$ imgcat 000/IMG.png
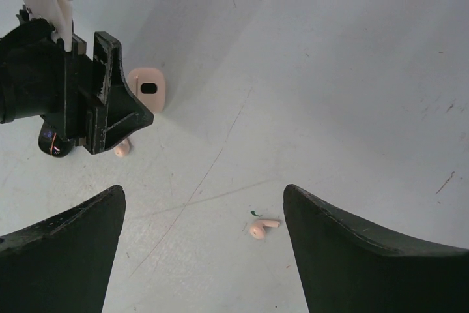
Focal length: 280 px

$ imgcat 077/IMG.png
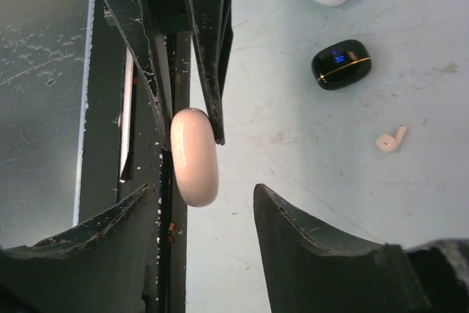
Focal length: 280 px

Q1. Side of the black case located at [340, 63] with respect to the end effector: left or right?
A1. Right, no doubt.

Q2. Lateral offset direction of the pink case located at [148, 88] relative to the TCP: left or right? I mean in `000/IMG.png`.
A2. For the pink case located at [148, 88], it's left.

